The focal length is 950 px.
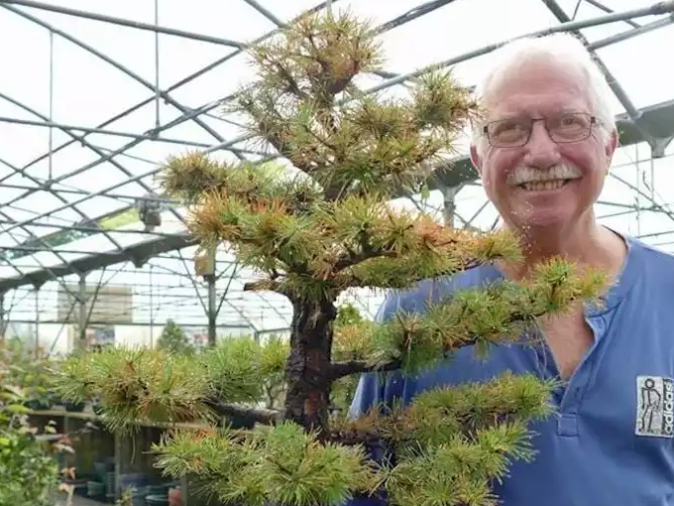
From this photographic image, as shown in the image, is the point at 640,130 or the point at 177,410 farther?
the point at 640,130

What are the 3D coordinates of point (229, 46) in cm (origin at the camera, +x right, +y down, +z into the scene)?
(-63, -121, 562)

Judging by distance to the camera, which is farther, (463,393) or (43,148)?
(43,148)

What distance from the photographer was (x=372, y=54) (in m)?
1.14

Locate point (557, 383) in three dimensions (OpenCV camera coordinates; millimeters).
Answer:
(271, 160, 1155)

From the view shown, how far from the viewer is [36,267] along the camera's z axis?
15.9 metres

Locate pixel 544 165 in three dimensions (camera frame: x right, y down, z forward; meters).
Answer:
(0.25, -0.11, 1.14)

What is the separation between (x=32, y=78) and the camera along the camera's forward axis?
7.84m

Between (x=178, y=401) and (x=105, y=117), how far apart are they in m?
7.60

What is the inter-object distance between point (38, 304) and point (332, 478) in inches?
707

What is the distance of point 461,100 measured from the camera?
113 centimetres

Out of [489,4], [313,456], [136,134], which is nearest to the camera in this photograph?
[313,456]

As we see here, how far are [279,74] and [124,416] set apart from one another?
43 cm

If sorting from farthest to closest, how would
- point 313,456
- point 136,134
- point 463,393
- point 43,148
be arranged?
point 43,148 → point 136,134 → point 463,393 → point 313,456

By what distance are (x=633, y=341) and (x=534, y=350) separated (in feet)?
0.44

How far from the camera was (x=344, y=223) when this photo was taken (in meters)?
0.98

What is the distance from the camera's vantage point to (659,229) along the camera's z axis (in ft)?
37.7

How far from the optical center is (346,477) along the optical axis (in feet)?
3.09

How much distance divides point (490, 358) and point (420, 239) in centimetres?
32

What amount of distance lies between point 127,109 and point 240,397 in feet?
23.4

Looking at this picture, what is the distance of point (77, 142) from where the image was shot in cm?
876

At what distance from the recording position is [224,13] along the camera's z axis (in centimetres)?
603

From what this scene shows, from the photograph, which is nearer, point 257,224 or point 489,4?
point 257,224
